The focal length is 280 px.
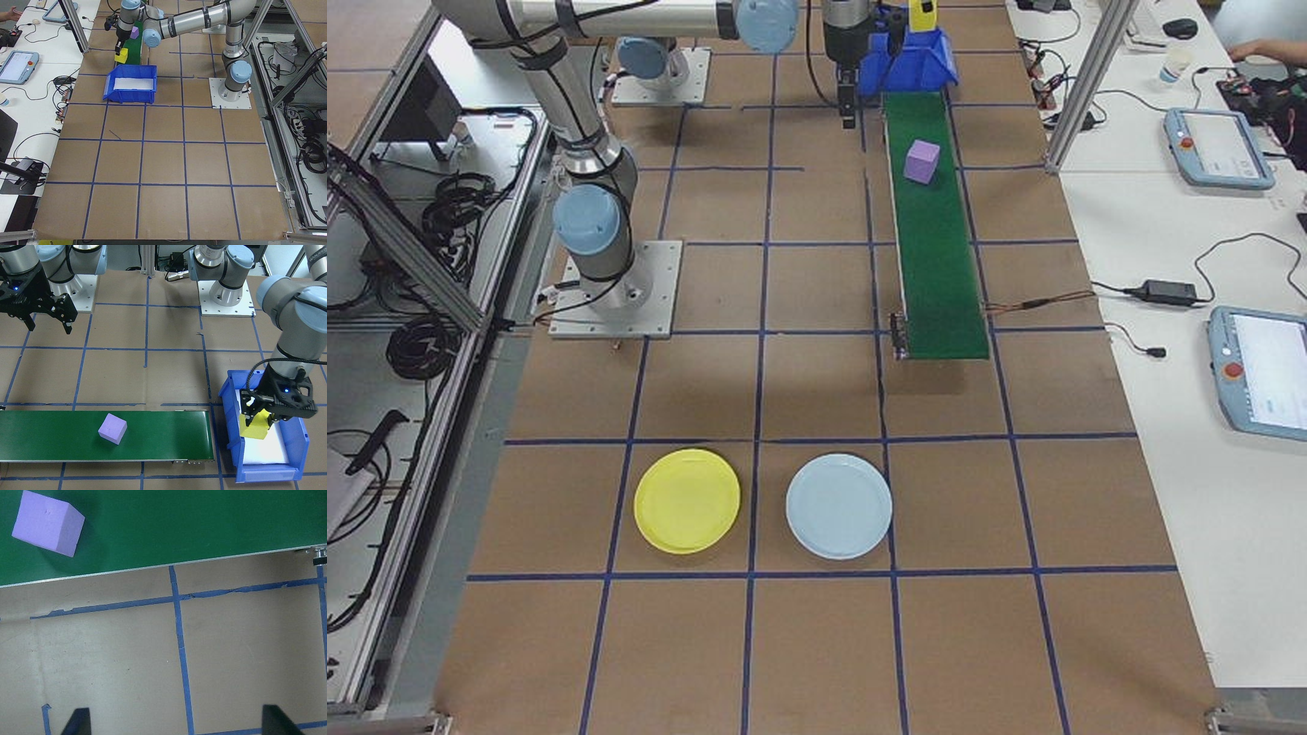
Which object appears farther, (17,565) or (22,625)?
(22,625)

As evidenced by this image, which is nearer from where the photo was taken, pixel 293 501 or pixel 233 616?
pixel 293 501

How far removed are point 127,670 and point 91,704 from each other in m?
0.089

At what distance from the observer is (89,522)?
39.9cm

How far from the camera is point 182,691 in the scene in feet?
1.597

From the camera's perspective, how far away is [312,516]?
1.301 feet

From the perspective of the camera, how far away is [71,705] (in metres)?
0.489

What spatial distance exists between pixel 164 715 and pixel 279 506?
0.376m

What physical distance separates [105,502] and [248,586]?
0.264 m

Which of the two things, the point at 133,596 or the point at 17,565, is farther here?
the point at 133,596

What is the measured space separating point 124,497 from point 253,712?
0.405m

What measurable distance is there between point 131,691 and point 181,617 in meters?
0.154

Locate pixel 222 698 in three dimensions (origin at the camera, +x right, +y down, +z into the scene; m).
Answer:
(0.101, 0.149, 0.487)

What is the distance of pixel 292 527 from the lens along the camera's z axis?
15.62 inches

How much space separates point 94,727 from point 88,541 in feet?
1.039

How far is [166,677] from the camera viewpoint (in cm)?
48.5

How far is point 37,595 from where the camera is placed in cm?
47.7

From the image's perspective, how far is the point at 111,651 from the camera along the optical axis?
483mm

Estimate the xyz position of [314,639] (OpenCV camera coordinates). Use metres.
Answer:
(0.255, 0.045, 0.481)

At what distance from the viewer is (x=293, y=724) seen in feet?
0.412

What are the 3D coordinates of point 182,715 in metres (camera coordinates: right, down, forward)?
(0.032, 0.179, 0.489)
